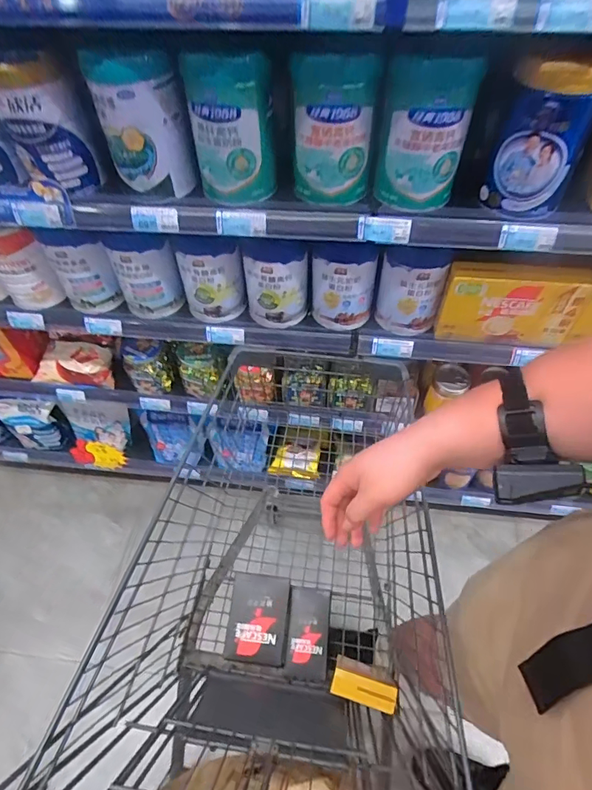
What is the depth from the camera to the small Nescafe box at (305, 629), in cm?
87.8
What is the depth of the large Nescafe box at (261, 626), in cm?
87.0
